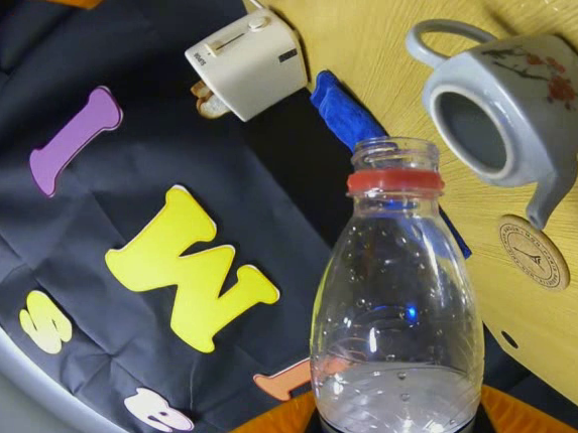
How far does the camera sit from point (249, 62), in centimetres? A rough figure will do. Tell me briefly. That's 42 centimeters.
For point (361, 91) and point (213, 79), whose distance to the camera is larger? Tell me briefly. Point (213, 79) is further.
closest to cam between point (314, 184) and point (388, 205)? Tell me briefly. Going with point (388, 205).
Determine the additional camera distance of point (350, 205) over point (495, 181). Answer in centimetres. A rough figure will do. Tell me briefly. Around 53 centimeters, I think.
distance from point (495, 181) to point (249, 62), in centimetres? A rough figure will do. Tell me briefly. About 42 centimeters.
